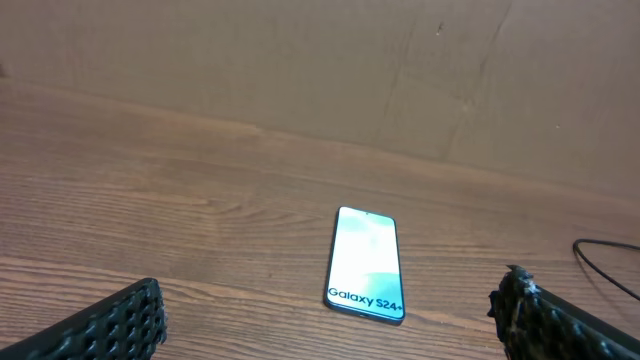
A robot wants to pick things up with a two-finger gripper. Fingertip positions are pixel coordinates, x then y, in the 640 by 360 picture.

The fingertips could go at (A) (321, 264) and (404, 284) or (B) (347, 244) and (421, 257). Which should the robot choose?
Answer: A

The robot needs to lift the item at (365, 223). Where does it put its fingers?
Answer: [[323, 250], [403, 270]]

